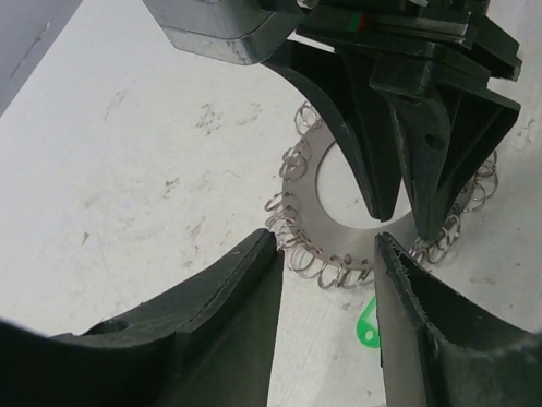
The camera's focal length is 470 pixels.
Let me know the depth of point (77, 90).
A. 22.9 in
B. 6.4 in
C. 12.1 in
A
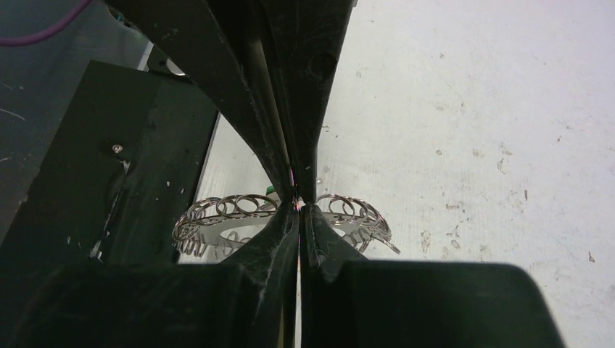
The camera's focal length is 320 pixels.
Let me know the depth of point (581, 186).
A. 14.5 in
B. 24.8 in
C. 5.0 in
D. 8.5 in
A
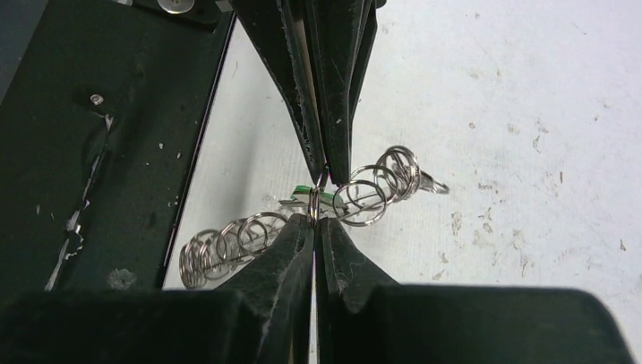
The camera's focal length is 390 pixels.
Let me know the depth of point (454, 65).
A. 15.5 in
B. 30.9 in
A
